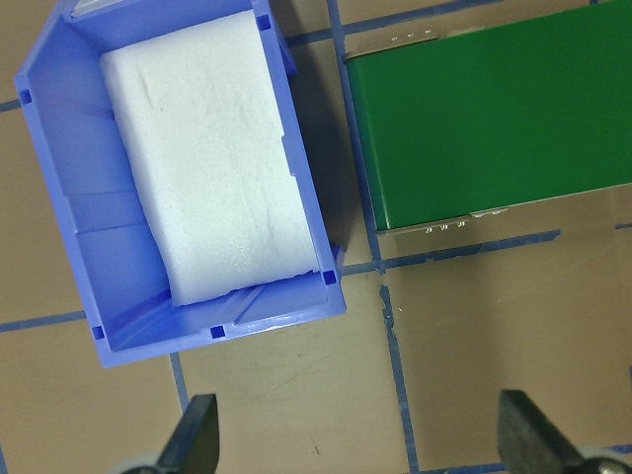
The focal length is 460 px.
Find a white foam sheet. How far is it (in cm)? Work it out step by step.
Location: (192, 94)
Opposite edges: (175, 32), (247, 286)
Span in pixels = sqrt((247 - 175)**2 + (286 - 32)**2) = 264 px
Physical span ~ 25.3 cm
Distance = focal length * physical span / span in pixels = 460 * 25.3 / 264 = 44.1 cm
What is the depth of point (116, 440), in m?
0.526
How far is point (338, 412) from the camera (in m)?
0.500
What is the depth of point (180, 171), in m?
0.445
